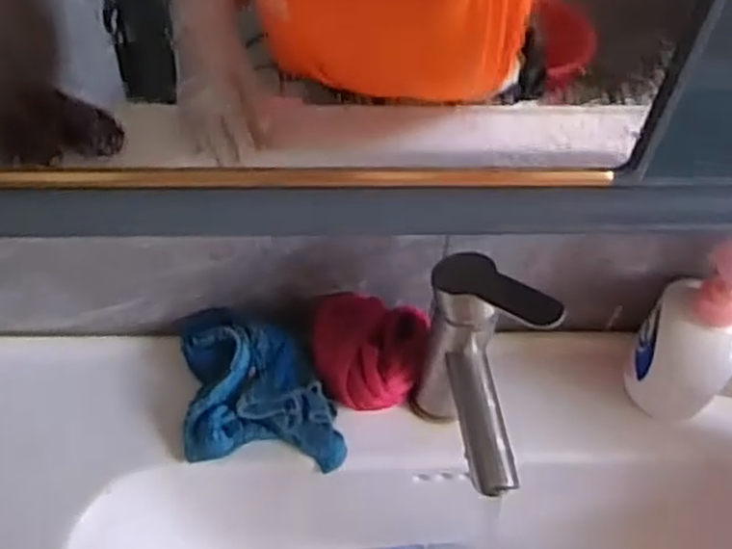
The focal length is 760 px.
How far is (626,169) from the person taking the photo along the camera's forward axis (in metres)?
0.401

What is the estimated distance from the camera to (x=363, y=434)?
0.700 meters

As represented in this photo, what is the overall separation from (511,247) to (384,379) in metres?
0.144

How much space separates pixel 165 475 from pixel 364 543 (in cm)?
19.2

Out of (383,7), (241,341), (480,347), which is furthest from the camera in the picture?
(383,7)

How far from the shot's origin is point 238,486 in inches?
25.65

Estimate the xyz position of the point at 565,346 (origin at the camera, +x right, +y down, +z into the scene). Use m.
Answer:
(0.177, 0.063, 0.676)

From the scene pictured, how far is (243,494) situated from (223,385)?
0.116m

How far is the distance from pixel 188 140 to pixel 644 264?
443 mm

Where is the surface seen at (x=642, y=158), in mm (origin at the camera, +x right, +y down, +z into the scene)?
(143, -60, 395)

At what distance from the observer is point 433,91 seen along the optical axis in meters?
0.798

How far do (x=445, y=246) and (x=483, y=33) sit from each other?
24.6 cm

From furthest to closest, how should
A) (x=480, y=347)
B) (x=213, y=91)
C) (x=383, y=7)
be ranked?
(x=213, y=91) → (x=383, y=7) → (x=480, y=347)

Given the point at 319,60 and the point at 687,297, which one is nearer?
the point at 687,297

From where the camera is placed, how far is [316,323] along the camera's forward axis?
609mm

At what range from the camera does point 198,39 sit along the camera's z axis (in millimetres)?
729

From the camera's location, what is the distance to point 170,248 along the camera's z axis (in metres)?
0.568

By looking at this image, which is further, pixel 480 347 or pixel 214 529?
pixel 214 529

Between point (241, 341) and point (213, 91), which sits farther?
point (213, 91)

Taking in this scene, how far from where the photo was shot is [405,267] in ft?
1.982

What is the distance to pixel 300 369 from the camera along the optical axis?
1.990 ft

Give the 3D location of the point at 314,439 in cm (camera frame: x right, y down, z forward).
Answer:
(-4.0, 12.9, 59.5)

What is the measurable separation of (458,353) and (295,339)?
0.466 feet
